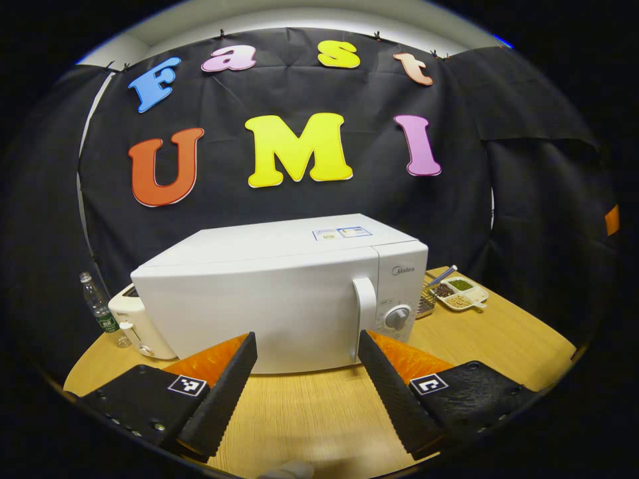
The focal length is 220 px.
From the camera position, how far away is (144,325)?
0.810 feet

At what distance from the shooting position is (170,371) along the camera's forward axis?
0.069 m

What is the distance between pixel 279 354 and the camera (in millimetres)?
258

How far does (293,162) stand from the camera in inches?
25.55

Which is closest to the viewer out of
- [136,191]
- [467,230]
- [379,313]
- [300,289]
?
[300,289]

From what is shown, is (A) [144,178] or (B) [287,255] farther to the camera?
(A) [144,178]

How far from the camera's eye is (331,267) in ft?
0.751

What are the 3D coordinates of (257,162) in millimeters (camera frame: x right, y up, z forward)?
(-198, 281, 621)

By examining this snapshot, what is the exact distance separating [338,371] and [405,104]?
3.256ft

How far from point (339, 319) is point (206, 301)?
167mm

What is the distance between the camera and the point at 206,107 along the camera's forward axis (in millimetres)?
521

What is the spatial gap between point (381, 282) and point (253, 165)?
572 millimetres

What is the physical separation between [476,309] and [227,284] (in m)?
0.541

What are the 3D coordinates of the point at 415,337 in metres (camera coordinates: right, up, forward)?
(0.196, -0.223, 0.355)

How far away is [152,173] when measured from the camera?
0.514m

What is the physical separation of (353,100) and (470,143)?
0.561m

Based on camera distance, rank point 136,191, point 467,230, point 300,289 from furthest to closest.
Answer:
point 467,230, point 136,191, point 300,289

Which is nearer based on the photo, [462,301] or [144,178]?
[462,301]

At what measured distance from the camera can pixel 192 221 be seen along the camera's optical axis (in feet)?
1.951

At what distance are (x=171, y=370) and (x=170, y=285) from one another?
0.168 m

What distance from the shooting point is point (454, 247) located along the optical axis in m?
0.787

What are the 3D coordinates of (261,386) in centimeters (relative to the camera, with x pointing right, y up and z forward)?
(-9.1, -27.0, 25.5)

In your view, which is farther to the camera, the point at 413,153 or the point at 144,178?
the point at 413,153
